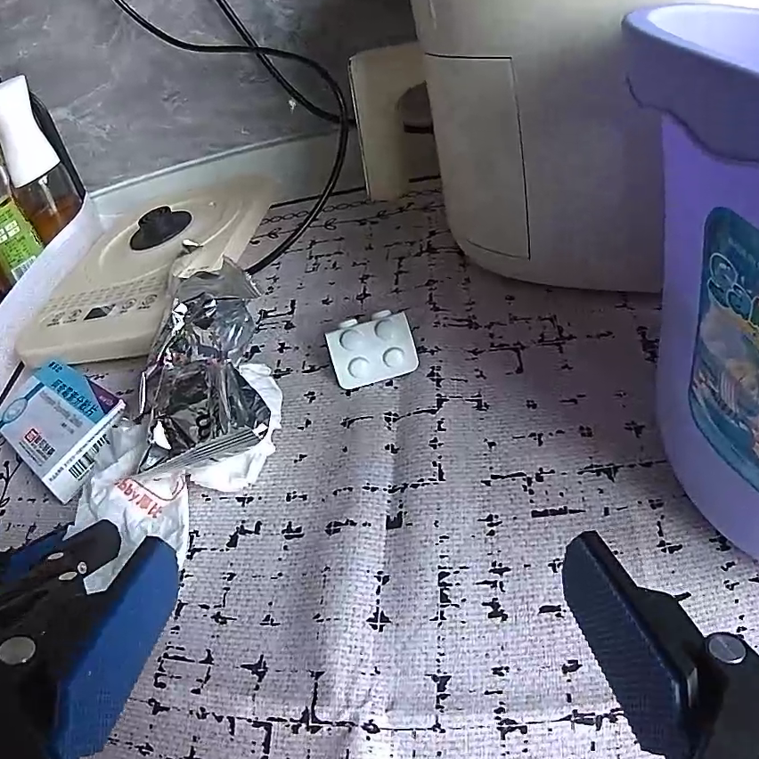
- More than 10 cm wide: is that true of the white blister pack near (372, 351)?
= no
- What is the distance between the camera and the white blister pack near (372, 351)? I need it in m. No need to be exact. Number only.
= 0.27
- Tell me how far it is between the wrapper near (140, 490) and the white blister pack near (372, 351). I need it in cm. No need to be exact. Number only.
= 13
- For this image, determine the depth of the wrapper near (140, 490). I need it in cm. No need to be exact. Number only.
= 24
